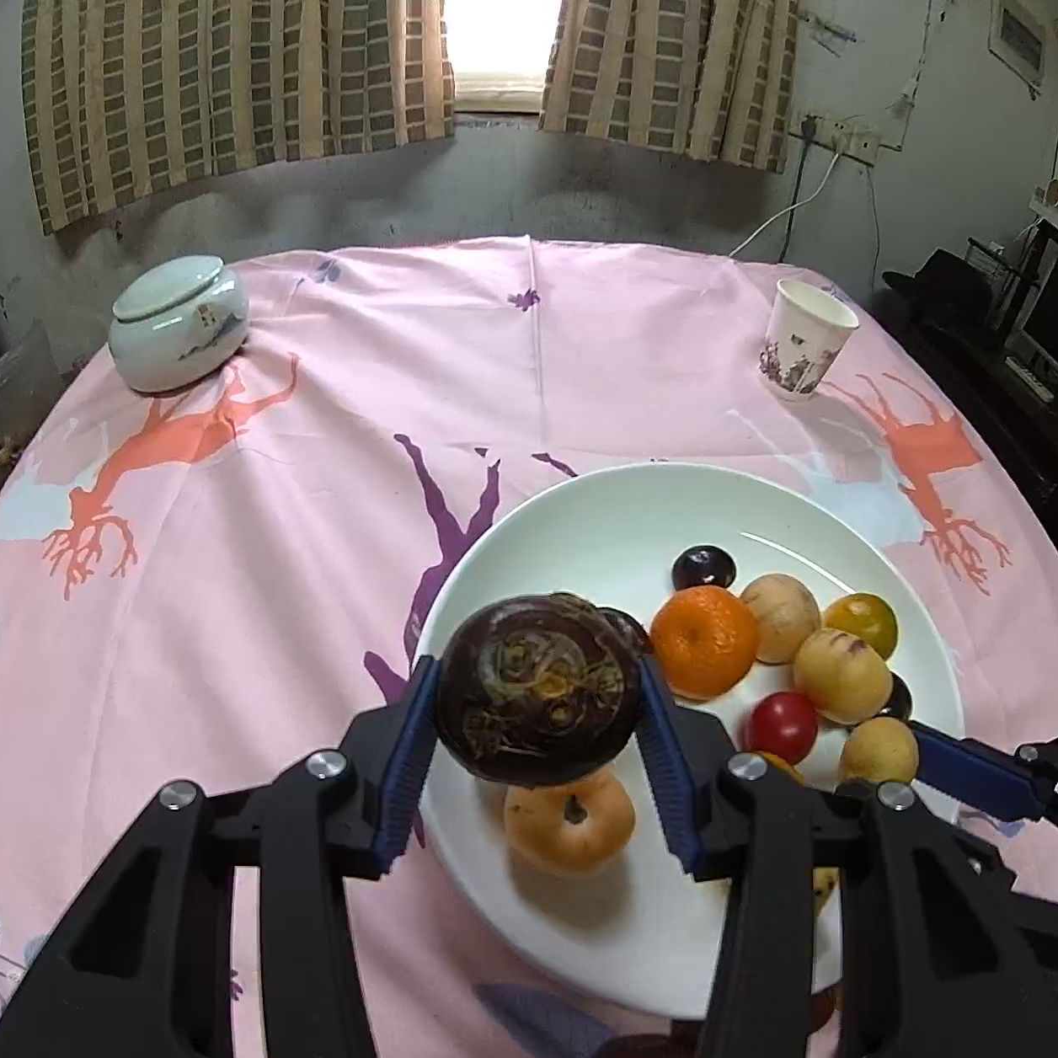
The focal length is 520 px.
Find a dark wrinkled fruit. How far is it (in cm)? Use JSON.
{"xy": [537, 693], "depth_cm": 10.0}
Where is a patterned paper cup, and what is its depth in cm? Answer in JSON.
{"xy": [813, 324], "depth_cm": 31.7}
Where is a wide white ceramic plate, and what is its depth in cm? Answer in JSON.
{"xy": [635, 937], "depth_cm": 14.6}
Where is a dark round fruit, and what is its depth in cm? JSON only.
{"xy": [705, 564], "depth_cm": 23.3}
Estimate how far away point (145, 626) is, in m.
0.215
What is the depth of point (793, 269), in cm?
55.3
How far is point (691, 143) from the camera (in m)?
0.648
